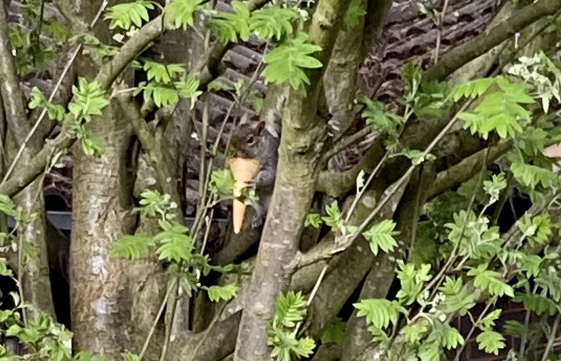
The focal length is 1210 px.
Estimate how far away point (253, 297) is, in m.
2.145
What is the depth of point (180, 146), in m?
2.550
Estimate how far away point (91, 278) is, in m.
2.470
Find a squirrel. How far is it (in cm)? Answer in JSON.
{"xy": [265, 154], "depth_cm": 245.6}
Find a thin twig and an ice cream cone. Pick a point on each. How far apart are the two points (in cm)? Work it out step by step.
Thin twig: pixel (461, 234), depth ≈ 212.8 cm
Ice cream cone: pixel (241, 182), depth ≈ 241.6 cm
Offset in the image plane ≈ 40.5 cm
Depth offset = 241.6 − 212.8 = 28.8 cm
Straight-line distance = √(offset in the image plane² + depth offset²) = √(40.5² + 28.8²) = 49.7 cm
